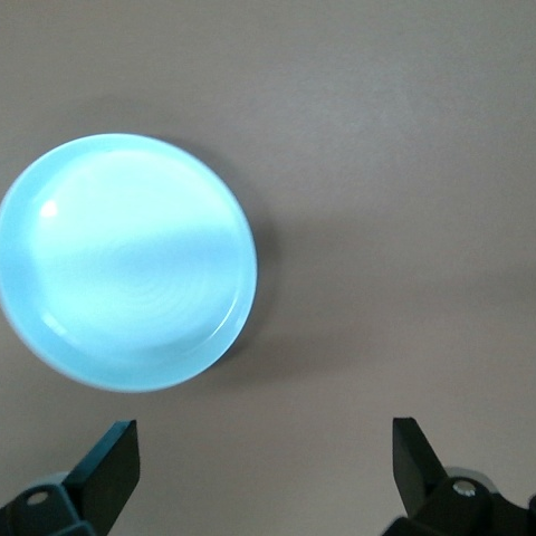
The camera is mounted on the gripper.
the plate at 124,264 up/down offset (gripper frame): 4.5 centimeters up
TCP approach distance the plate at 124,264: 16.4 centimeters
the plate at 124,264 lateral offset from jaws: 11.4 centimeters left
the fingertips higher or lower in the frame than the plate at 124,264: lower
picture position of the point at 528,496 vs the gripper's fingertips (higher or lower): lower
